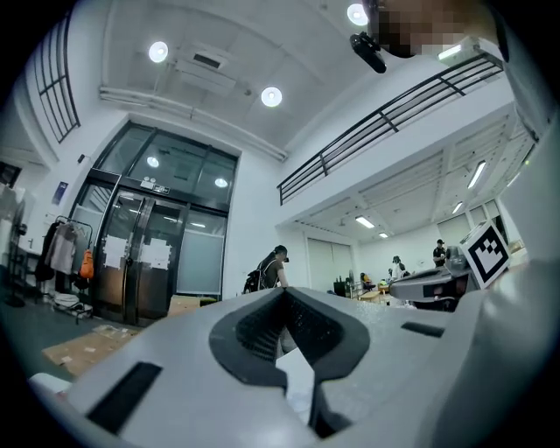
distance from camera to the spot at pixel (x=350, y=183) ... 2.048 metres
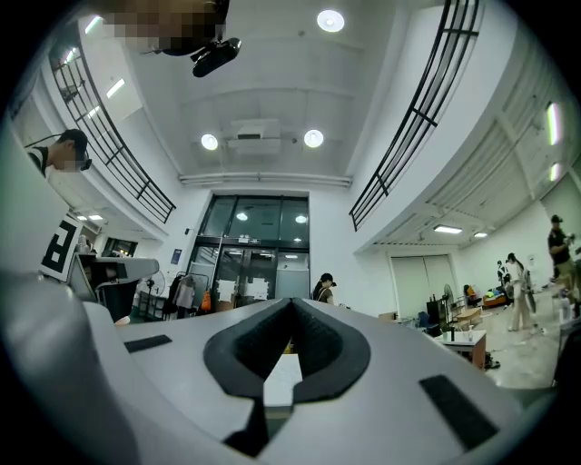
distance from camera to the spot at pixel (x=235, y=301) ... 3.215 metres
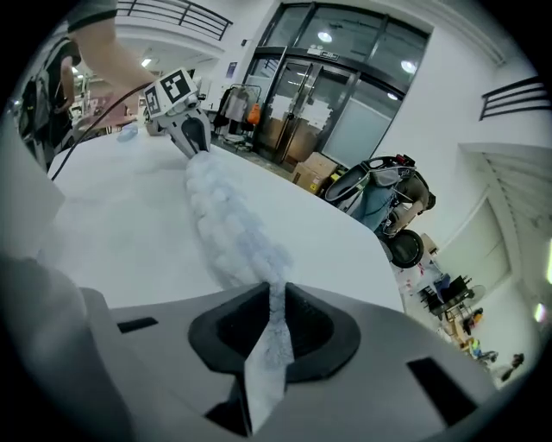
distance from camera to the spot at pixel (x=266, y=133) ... 2.872 metres
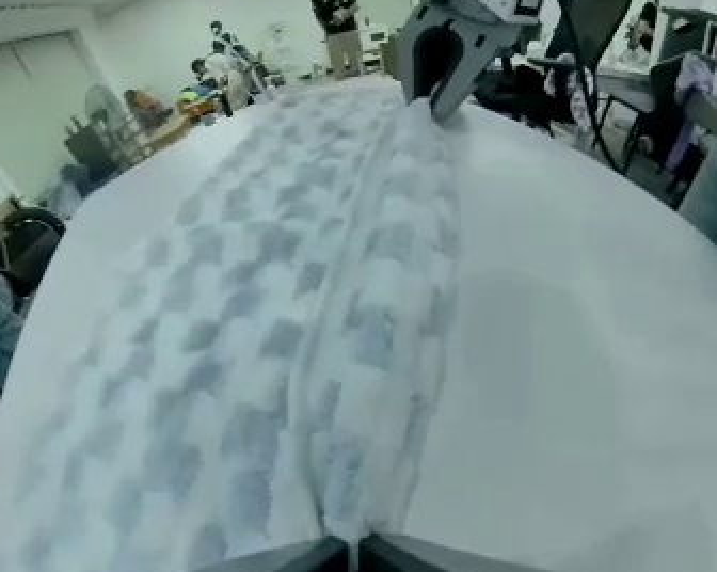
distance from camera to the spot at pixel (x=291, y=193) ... 0.270 metres
